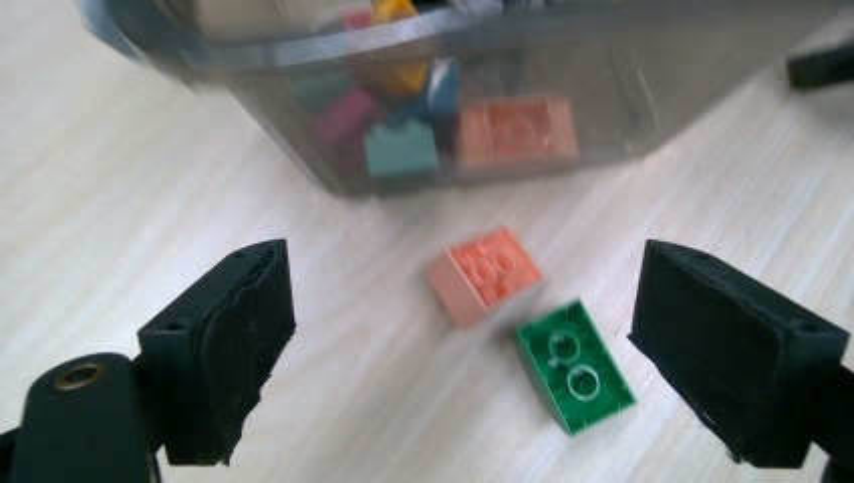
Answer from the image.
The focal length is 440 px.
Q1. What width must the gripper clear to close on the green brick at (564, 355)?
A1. 3.4 centimetres or so.

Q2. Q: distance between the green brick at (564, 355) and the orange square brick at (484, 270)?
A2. They're about 5.1 centimetres apart.

